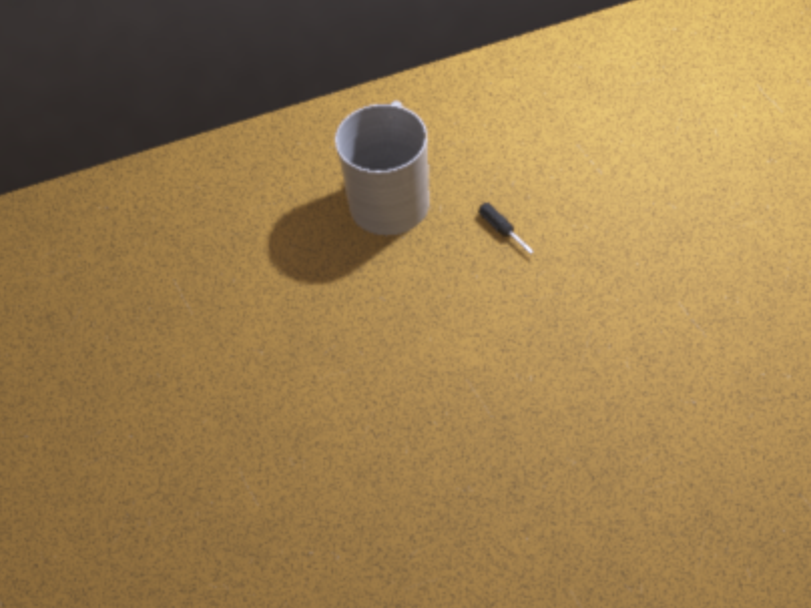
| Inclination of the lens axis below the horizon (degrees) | 55 |
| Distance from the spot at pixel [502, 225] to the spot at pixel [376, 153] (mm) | 148 |
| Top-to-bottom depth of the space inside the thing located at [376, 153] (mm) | 93 |
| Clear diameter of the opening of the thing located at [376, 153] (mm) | 82 |
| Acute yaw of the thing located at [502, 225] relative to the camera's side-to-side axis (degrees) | 52 |
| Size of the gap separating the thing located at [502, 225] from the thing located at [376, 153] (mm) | 50 |
